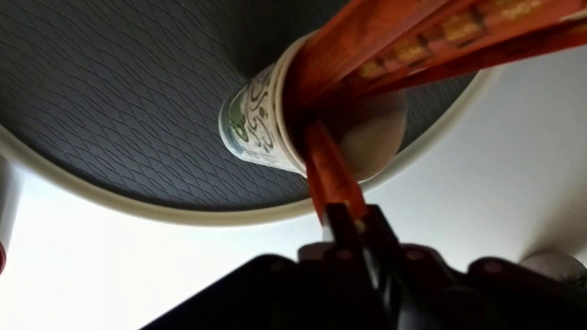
The estimated depth of the slim red-orange paper packet near x=330, y=168 from the camera is one hundred ninety millimetres.
As for pixel x=42, y=167 and pixel x=434, y=122, the farther away is pixel x=434, y=122.
Pixel x=296, y=241 is at a depth of five hundred fifteen millimetres.
The distance from the camera to pixel x=416, y=224 comes out to five hundred forty-one millimetres.
Seen from the camera, pixel x=539, y=209 lies at a depth of five hundred sixty-nine millimetres.
